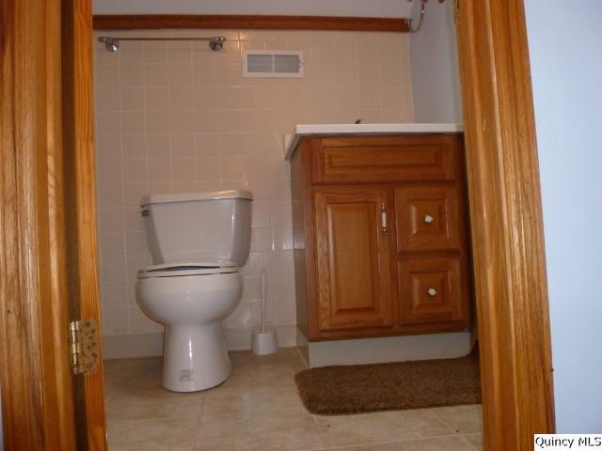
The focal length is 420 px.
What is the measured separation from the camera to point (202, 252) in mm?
1791

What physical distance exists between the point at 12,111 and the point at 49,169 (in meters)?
0.08

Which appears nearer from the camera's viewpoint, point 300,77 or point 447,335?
point 447,335

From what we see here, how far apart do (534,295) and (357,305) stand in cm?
106

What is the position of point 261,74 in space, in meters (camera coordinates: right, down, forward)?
(-0.21, -0.79, 2.19)

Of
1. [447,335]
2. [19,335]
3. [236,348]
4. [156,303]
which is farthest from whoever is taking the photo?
[236,348]

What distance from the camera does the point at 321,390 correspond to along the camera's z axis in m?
1.38

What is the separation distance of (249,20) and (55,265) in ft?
6.45

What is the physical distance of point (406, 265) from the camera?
1.65m

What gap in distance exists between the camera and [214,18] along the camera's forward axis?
2.16 metres

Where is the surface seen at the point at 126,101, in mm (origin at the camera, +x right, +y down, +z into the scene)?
(-888, -630, 2117)

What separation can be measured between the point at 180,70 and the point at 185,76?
1.6 inches

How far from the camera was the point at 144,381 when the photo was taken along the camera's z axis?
163cm

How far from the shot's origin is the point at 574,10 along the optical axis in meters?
0.64

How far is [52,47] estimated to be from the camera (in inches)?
22.7

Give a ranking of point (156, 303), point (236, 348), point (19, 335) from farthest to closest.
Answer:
point (236, 348)
point (156, 303)
point (19, 335)

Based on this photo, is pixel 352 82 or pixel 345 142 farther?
pixel 352 82

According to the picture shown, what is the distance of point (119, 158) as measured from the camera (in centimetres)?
209

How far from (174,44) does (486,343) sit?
2112 mm

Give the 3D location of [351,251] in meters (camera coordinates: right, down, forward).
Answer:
(0.20, 0.10, 1.63)

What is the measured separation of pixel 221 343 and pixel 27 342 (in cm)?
114

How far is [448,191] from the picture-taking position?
168 cm

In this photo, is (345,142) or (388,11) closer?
(345,142)
